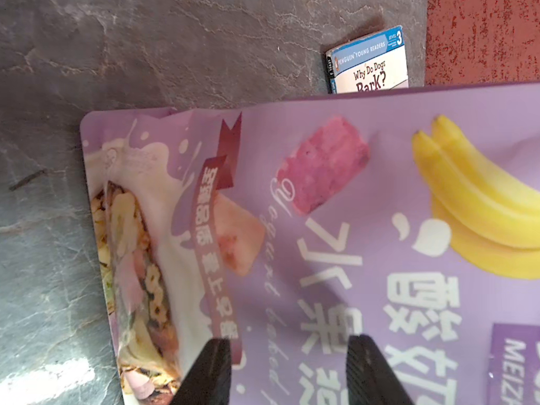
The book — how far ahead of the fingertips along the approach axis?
32.1 cm.
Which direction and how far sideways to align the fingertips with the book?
8.2 cm right.
